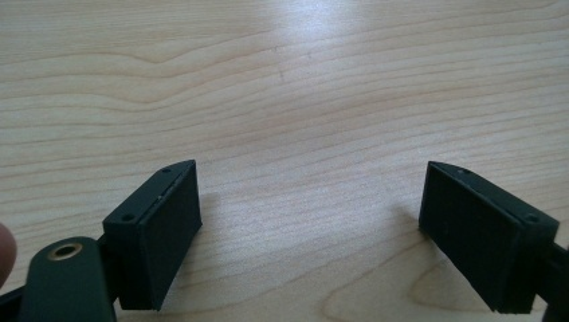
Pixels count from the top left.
[request] Say the depth of the spot at [201, 120]. (in m) Round it.
[reply] 0.12
[request] Say the depth of the spot at [544, 44]. (in m) Round it.
[reply] 0.15
[request] Say the depth of the spot at [505, 130]. (in m) Round it.
[reply] 0.12
